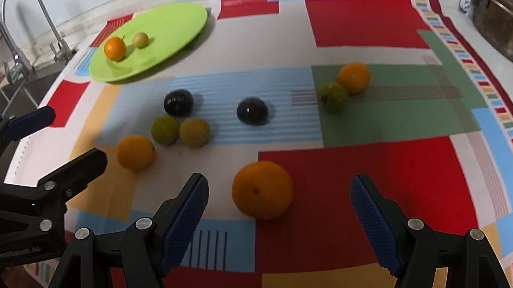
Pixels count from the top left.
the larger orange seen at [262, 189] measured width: 4 cm
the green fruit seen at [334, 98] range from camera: 20 cm
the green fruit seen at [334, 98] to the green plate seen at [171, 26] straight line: 30 cm
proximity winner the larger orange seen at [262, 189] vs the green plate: the larger orange
